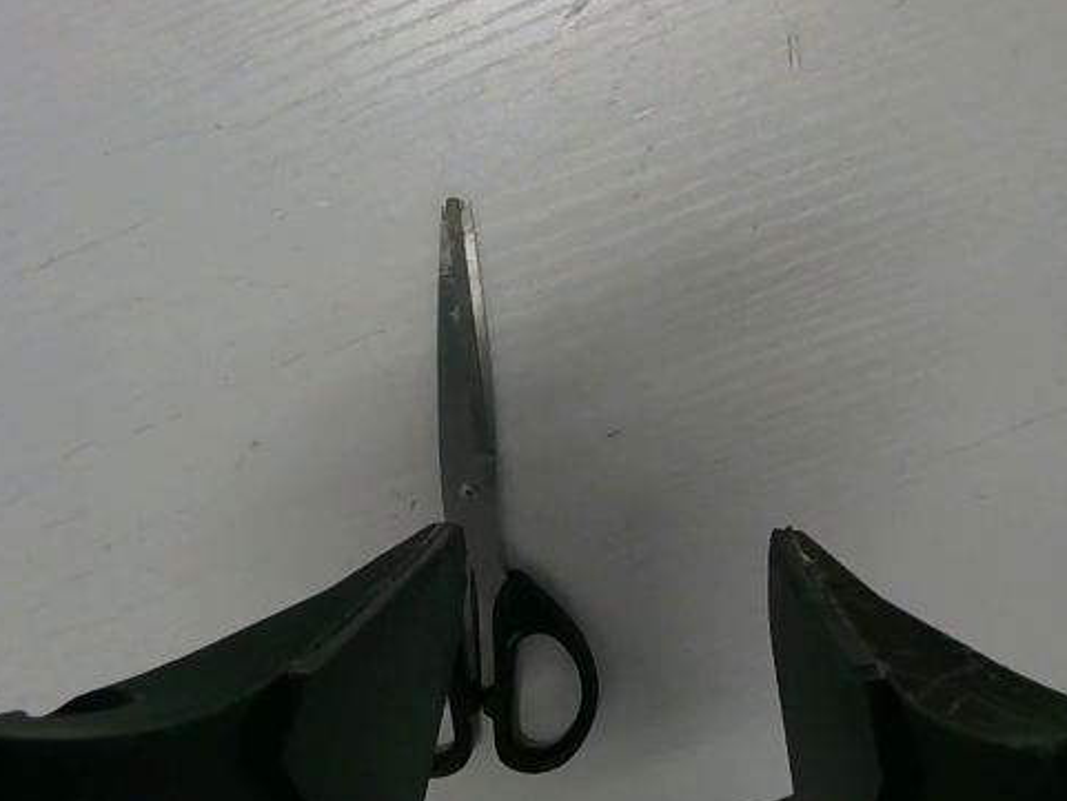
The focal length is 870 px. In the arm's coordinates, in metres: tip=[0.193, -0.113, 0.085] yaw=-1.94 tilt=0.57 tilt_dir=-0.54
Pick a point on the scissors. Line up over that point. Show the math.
Scissors: at (506, 595)
Spot straight below the gripper: (593, 417)
Gap right in the image ~ -0.024 m
Gap up in the image ~ -0.048 m
Image right, in the arm's axes = (cos(yaw), sin(yaw)) = (cos(-1.94), sin(-1.94)) = (-0.361, -0.933)
Image up, in the arm's axes = (-sin(yaw), cos(yaw)) = (0.933, -0.361)
Move = gap right * image right + gap up * image up = -0.024 * (-0.361, -0.933) + (-0.048) * (0.933, -0.361) = (-0.036, 0.040) m
New position = tip + move = (0.193, -0.113) + (-0.036, 0.040) = (0.157, -0.073) m
Distance to move = sqrt((-0.036)**2 + 0.040**2) = 0.054 m
Lined up to begin with (within 0.02 m)? 0.054 >= 0.02, so no
